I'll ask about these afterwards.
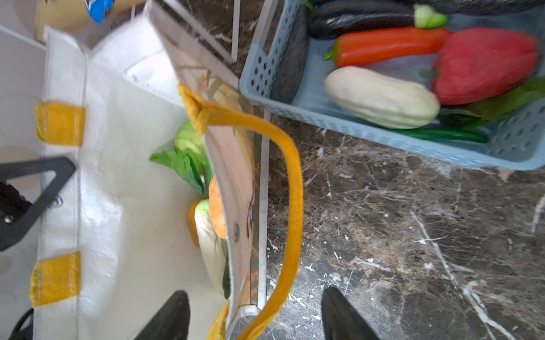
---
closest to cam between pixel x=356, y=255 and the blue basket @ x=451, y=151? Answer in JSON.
{"estimate": "blue basket @ x=451, y=151"}

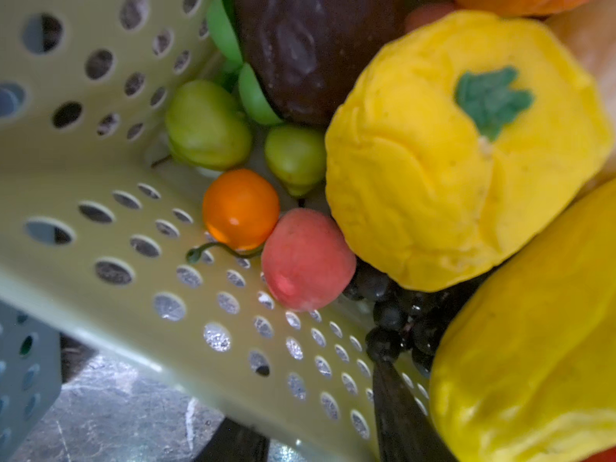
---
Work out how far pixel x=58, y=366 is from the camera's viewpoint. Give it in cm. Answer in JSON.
{"estimate_cm": 13.8}

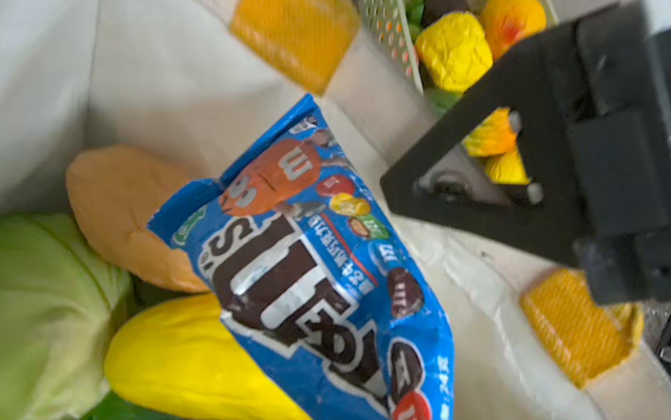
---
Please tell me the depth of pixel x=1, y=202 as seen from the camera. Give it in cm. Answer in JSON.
{"estimate_cm": 24.6}

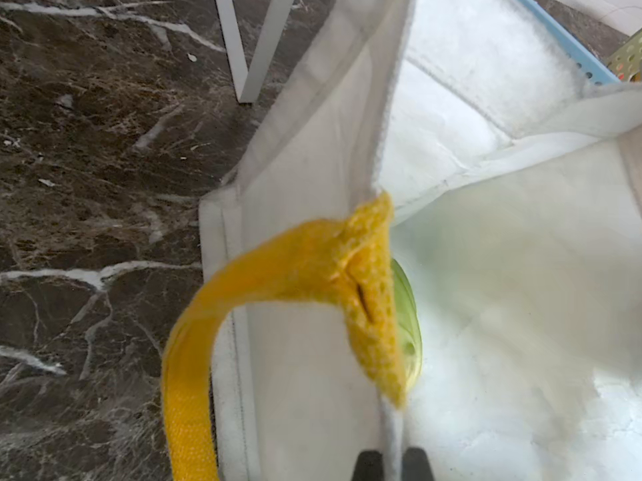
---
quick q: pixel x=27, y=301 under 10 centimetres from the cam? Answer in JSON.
{"estimate": false}

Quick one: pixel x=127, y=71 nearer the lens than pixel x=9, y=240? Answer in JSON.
{"estimate": false}

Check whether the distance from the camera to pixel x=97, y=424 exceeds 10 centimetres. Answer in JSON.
{"estimate": true}

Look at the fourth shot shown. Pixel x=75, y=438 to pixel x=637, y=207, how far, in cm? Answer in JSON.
{"estimate_cm": 29.2}

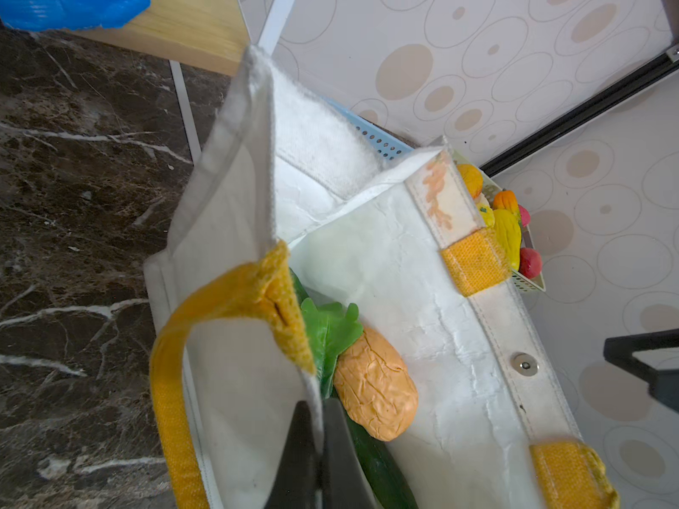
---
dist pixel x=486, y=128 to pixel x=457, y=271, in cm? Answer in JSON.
{"estimate_cm": 63.6}

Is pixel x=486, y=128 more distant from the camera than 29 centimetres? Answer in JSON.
{"estimate": true}

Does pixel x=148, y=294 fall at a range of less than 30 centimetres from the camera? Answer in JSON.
{"estimate": true}

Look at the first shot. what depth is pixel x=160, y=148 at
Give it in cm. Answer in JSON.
{"estimate_cm": 28.5}

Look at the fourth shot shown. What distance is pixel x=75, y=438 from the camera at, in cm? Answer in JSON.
{"estimate_cm": 25.2}

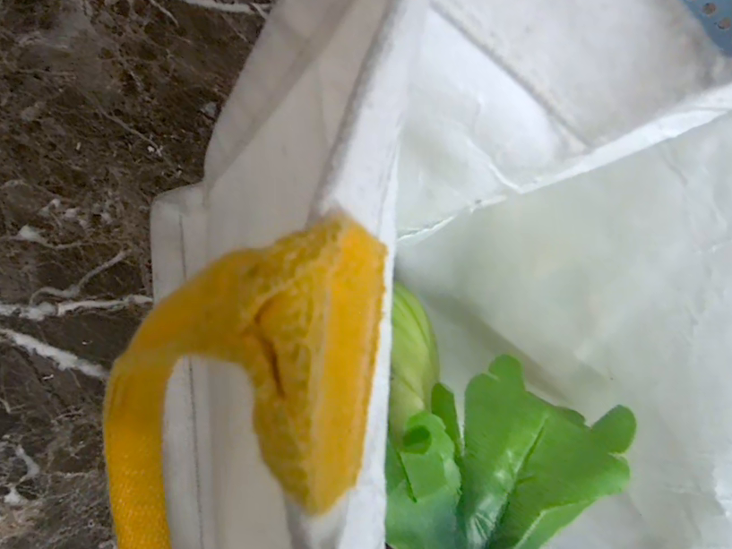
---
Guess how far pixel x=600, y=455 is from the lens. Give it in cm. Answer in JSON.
{"estimate_cm": 23.1}

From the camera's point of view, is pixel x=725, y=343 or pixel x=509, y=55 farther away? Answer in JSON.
{"estimate": "pixel x=725, y=343"}

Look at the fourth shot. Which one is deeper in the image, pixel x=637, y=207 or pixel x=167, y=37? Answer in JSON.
{"estimate": "pixel x=167, y=37"}

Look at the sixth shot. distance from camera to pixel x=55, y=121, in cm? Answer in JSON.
{"estimate_cm": 26.9}

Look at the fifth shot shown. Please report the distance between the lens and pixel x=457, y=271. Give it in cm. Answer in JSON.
{"estimate_cm": 22.3}

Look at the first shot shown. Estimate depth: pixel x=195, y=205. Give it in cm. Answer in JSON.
{"estimate_cm": 32.0}

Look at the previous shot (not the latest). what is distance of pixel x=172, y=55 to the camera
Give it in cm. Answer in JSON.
{"estimate_cm": 16.5}

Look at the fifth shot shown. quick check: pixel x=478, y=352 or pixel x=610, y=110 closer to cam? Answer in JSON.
{"estimate": "pixel x=478, y=352"}

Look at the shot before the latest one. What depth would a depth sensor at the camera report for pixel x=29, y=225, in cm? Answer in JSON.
{"estimate_cm": 21.0}

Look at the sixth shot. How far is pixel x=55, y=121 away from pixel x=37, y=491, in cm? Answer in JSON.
{"estimate_cm": 15.4}

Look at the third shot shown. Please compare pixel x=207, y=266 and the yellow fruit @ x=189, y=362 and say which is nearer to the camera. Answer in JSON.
{"estimate": "pixel x=207, y=266"}

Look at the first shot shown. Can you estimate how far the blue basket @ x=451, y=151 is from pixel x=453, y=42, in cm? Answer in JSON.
{"estimate_cm": 11.3}

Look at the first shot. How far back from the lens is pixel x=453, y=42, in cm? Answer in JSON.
{"estimate_cm": 24.0}

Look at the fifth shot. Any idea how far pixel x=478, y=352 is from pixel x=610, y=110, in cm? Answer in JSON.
{"estimate_cm": 75.5}

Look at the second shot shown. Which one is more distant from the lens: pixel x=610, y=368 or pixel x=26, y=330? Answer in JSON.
{"estimate": "pixel x=26, y=330"}

